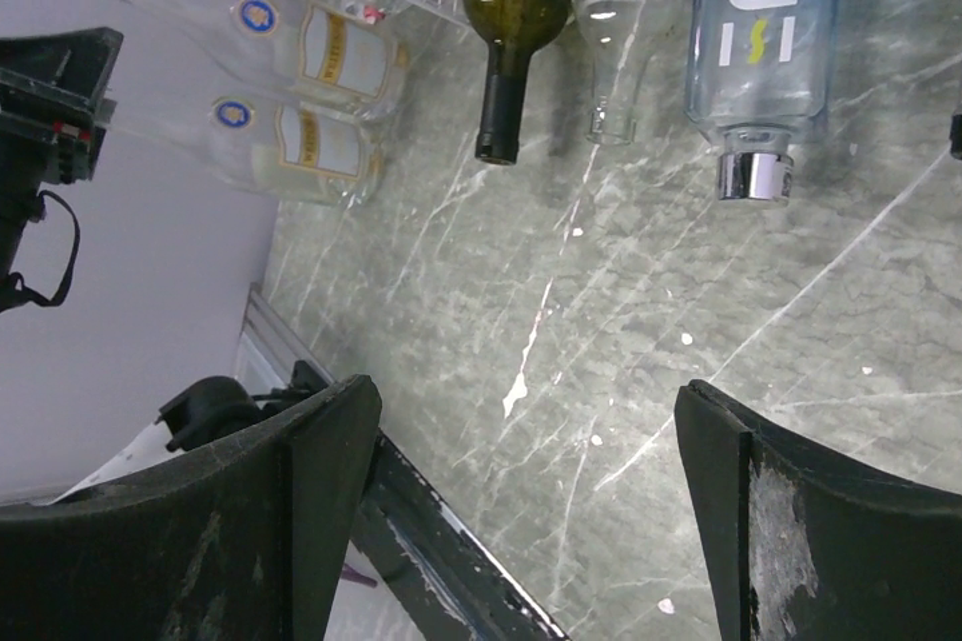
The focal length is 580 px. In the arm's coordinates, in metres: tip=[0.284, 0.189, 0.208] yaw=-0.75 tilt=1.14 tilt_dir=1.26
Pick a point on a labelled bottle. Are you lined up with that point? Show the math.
Labelled bottle: pixel (760, 47)
Spot straight below the gripper: (806, 382)
Gap right in the picture: about 0.014 m, ignoring height (the point only appears left of the landing spot because of the viewpoint)
Gap up in the picture: about 0.142 m
Picture right, in the arm's axes = (cos(yaw), sin(yaw)) = (cos(-0.75), sin(-0.75)) = (0.732, -0.682)
Picture up, in the arm's axes = (-sin(yaw), cos(yaw)) = (0.682, 0.732)
Move = gap right * picture right + gap up * picture up = 0.014 * (0.732, -0.682) + 0.142 * (0.682, 0.732) = (0.107, 0.094) m
New position = tip + move = (0.284, 0.189) + (0.107, 0.094) = (0.391, 0.283) m
Length of the move = sqrt(0.107^2 + 0.094^2) = 0.142 m
Lined up (within 0.02 m)? 0.142 >= 0.02, so no
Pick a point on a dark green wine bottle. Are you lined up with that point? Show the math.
Dark green wine bottle: pixel (504, 30)
Spot straight below the gripper: (806, 382)
Gap right in the picture: about -0.156 m
Gap up in the picture: about 0.226 m
Picture right, in the arm's axes = (cos(yaw), sin(yaw)) = (cos(-0.75), sin(-0.75)) = (0.732, -0.682)
Picture up, in the arm's axes = (-sin(yaw), cos(yaw)) = (0.682, 0.732)
Move = gap right * picture right + gap up * picture up = -0.156 * (0.732, -0.682) + 0.226 * (0.682, 0.732) = (0.040, 0.272) m
New position = tip + move = (0.284, 0.189) + (0.040, 0.272) = (0.324, 0.461) m
Length of the move = sqrt(0.040^2 + 0.272^2) = 0.275 m
Lined up (within 0.02 m)? 0.275 >= 0.02, so no
